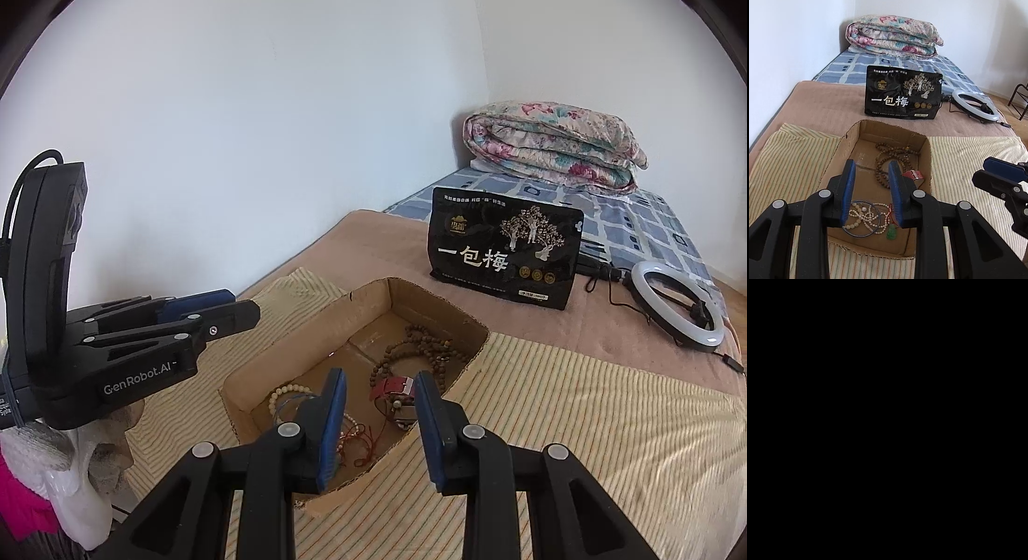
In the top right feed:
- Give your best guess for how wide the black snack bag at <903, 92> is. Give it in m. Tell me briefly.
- About 0.150m, judging by the image.
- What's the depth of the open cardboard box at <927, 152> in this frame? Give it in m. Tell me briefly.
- The camera is 0.303m from the open cardboard box at <927, 152>.
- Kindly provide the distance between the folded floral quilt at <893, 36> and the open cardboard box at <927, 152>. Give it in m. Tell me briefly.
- Around 0.993m, point to point.
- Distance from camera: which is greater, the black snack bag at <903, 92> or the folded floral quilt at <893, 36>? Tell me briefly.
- The folded floral quilt is the farther one.
